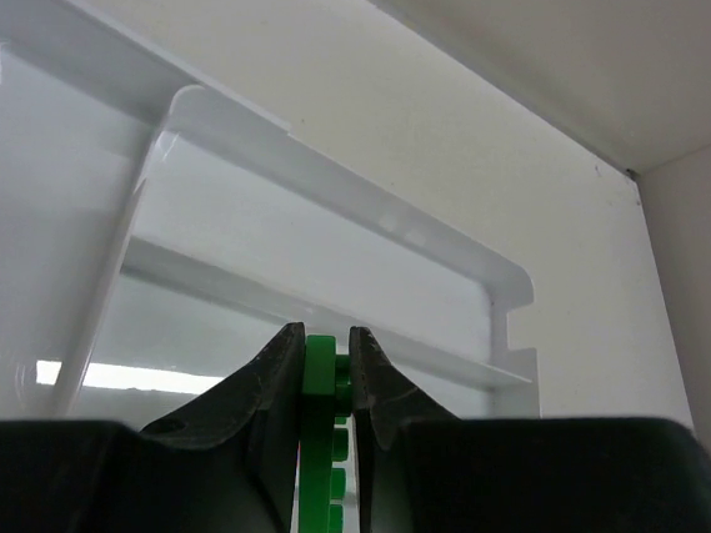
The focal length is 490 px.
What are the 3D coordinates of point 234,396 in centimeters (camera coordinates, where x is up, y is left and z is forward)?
(-2.4, 2.2, 8.9)

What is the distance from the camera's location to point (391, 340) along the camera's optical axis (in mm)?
268

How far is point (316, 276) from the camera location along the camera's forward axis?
275 mm

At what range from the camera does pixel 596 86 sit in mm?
530

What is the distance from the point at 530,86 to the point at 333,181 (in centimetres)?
35.2

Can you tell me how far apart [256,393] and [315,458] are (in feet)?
0.132

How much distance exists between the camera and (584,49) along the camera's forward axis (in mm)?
481

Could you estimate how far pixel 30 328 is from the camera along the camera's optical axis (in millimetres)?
184

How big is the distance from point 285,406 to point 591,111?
592 mm

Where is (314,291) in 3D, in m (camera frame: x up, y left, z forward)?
(-0.014, 0.023, 0.270)

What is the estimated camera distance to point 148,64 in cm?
21.4

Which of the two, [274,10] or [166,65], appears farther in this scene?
[274,10]

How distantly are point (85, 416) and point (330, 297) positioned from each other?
0.441 ft

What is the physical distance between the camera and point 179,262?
205 millimetres

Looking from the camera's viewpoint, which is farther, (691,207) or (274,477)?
(691,207)

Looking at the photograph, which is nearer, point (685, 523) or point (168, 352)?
point (685, 523)

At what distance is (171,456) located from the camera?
4.2 cm

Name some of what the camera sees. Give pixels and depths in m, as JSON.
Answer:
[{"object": "thin green brick", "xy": [318, 476], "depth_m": 0.123}, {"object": "white tray", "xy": [326, 164], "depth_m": 0.263}]
